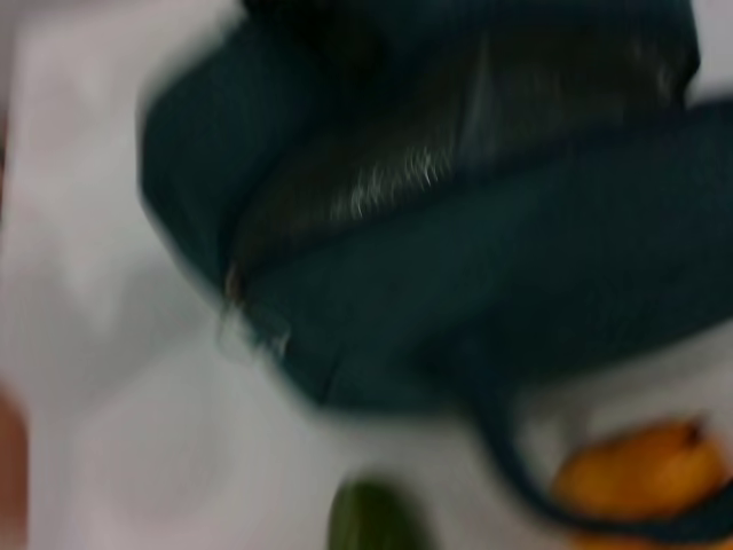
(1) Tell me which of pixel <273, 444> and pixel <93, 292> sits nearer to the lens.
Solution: pixel <273, 444>
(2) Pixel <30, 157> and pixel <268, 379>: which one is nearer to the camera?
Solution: pixel <268, 379>
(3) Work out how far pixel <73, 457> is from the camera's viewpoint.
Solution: roughly 16.6 inches
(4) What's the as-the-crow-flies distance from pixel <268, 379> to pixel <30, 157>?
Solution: roughly 10.9 inches
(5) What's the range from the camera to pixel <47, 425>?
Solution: roughly 17.3 inches
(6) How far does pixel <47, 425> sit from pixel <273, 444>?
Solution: roughly 6.3 inches
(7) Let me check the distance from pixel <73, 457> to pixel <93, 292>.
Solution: roughly 4.5 inches
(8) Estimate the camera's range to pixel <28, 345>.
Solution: roughly 18.7 inches
